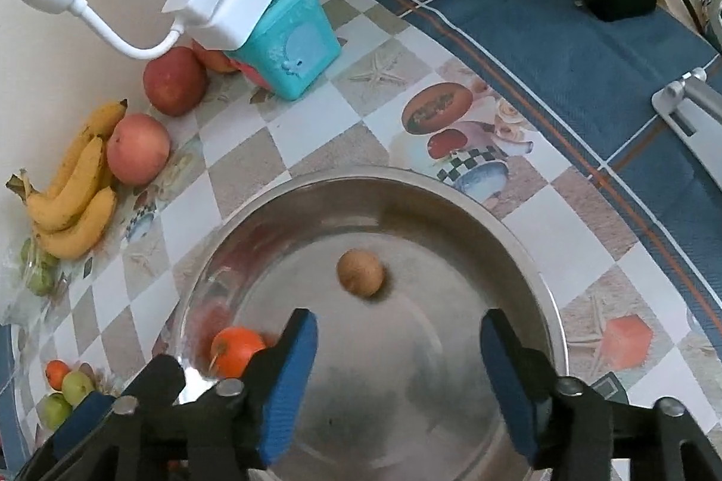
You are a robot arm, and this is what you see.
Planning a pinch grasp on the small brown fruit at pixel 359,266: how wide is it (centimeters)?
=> 2.8 cm
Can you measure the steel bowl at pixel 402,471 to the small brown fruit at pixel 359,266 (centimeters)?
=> 12.1 cm
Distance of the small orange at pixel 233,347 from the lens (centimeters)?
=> 19.5 cm
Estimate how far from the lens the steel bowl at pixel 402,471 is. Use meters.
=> 0.172 m
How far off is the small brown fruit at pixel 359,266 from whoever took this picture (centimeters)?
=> 20.4 cm
